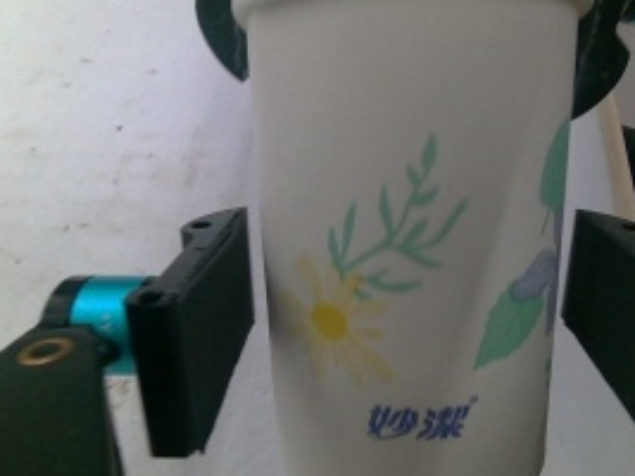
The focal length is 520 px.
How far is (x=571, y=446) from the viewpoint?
0.15 meters

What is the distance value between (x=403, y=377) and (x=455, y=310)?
0.01 metres

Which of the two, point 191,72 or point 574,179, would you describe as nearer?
point 574,179

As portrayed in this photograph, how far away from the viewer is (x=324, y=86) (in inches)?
2.38

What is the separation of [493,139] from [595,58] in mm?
45

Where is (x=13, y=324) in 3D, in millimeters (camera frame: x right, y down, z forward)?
(-104, 30, 185)

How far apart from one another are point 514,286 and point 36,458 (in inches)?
2.16

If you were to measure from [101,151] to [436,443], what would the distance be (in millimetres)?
189

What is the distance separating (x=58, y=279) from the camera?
19.1cm

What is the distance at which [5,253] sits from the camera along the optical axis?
199mm

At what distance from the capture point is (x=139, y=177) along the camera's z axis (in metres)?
0.21

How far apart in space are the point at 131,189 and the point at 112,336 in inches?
5.72

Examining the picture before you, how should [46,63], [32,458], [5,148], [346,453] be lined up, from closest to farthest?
[32,458]
[346,453]
[5,148]
[46,63]

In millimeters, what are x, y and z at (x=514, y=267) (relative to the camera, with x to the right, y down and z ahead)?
(25, 4, 63)

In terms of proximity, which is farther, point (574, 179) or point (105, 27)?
point (105, 27)

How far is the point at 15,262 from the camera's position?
196 mm

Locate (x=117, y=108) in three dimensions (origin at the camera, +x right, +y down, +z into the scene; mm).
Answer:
(-84, -55, 226)

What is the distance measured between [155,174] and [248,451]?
0.11 metres

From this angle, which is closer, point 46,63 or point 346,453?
point 346,453

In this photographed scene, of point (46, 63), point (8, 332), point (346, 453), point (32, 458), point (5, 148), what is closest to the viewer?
point (32, 458)

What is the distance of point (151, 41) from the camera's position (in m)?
0.24

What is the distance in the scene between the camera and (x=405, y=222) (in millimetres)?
60

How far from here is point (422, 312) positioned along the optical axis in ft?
0.21
